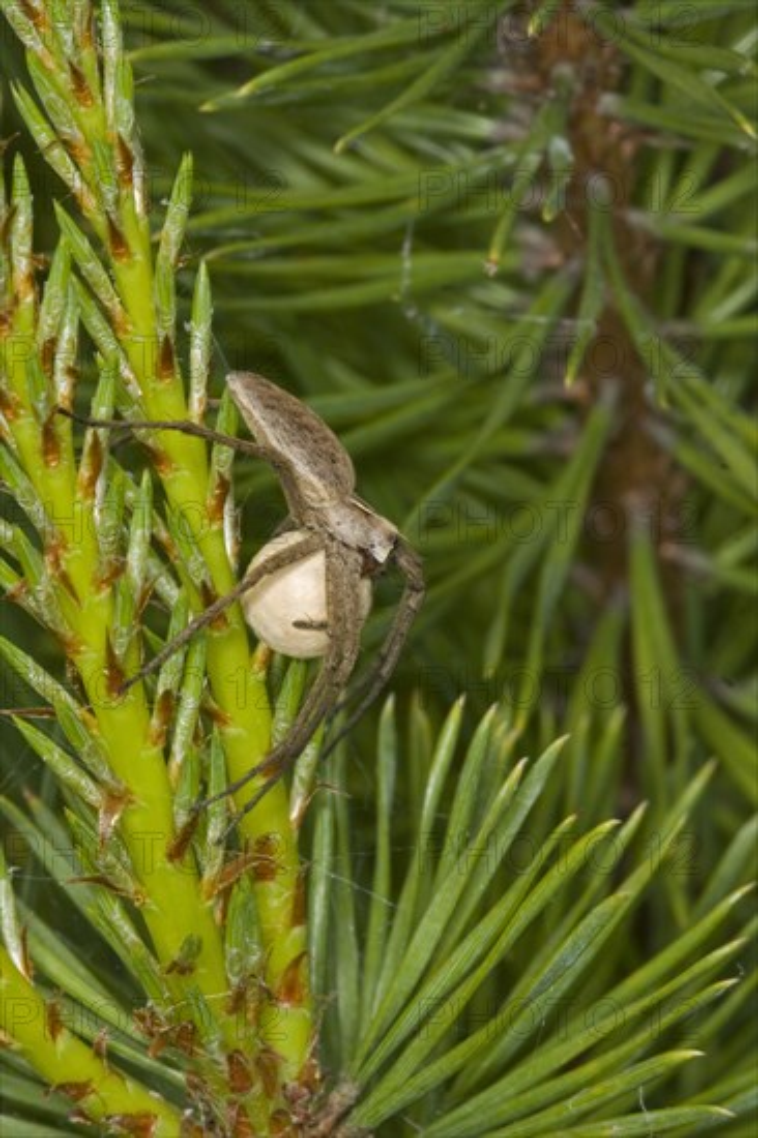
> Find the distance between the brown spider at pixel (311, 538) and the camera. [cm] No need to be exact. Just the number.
15
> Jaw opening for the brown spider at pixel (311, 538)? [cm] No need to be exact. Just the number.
2
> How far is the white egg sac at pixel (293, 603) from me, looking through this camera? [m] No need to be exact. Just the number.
0.15
